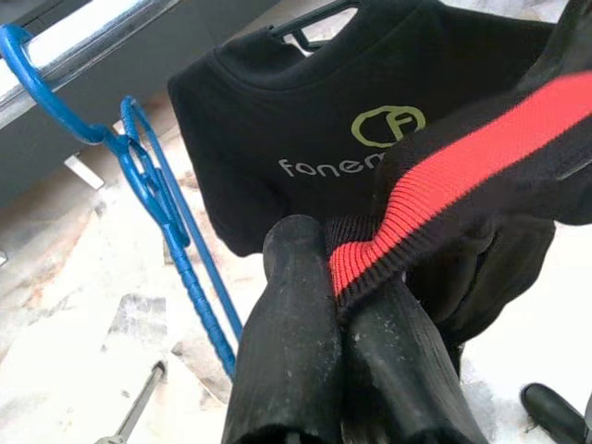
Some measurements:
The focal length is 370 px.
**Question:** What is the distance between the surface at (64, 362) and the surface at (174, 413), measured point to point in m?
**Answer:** 0.371

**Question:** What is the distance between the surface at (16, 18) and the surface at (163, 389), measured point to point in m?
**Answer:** 0.902

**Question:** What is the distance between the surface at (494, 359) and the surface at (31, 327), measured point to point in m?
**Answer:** 1.223

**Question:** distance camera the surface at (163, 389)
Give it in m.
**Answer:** 0.903

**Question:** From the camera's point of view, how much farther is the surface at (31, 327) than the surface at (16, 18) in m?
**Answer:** 0.281

